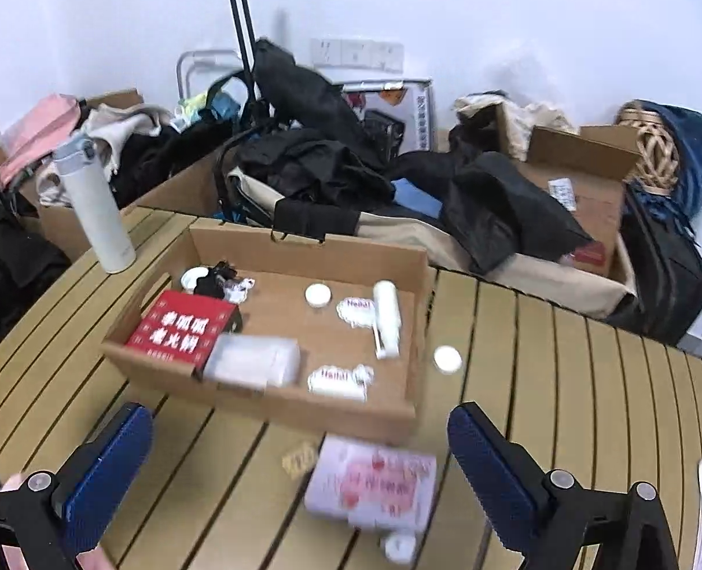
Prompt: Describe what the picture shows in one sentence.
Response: A gripper's two dark jaws reach toward a slatted table holding an open cardboard box of small items, a pink and white box and a pale bottle, with piles of bags and clothes behind it.

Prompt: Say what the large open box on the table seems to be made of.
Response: It seems to be made of brown cardboard.

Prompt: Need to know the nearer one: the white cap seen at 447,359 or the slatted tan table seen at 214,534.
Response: The slatted tan table, it seems.

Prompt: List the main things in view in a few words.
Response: Cardboard boxes, red box, pink and white box, pale bottle, white round items, slatted table, black bags, clothes, gripper jaws

